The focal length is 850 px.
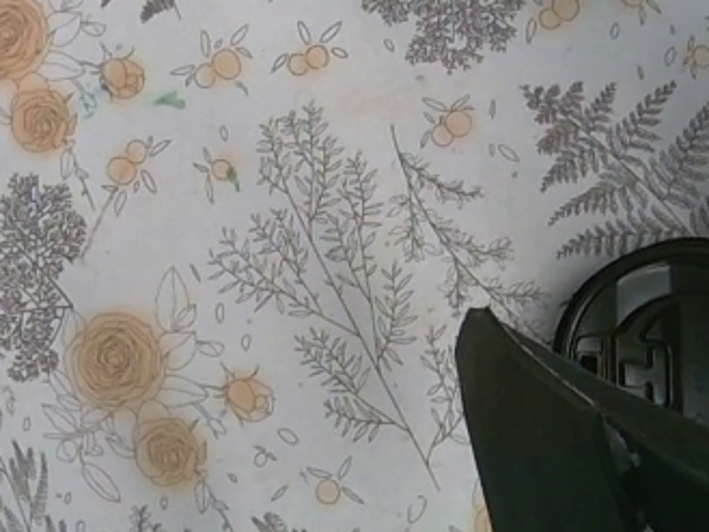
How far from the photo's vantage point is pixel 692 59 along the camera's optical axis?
1.080 ft

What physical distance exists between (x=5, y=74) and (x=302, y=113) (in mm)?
130

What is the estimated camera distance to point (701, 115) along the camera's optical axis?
0.328 meters

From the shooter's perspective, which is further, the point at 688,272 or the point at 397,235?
the point at 397,235

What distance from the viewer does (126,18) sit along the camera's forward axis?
340mm

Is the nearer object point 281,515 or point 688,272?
point 688,272

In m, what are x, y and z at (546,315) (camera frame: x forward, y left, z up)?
(0.329, -0.070, -0.018)

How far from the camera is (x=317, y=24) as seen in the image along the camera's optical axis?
1.103 ft

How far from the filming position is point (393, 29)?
33.5 centimetres

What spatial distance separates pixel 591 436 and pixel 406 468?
0.236 m

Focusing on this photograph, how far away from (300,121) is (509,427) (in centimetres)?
22.7

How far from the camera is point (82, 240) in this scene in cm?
33.8

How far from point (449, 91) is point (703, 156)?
3.72 inches

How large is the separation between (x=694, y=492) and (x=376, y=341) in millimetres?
252

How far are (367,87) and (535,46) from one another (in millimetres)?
65

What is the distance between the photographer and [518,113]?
0.332m

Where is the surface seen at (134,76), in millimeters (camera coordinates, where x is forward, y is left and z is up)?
(339, 91, 79)

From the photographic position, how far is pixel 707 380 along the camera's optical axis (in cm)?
30.8

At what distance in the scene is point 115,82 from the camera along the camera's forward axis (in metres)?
0.339

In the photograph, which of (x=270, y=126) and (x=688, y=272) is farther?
(x=270, y=126)

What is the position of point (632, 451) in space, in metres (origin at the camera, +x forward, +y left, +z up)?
(0.093, -0.028, -0.019)
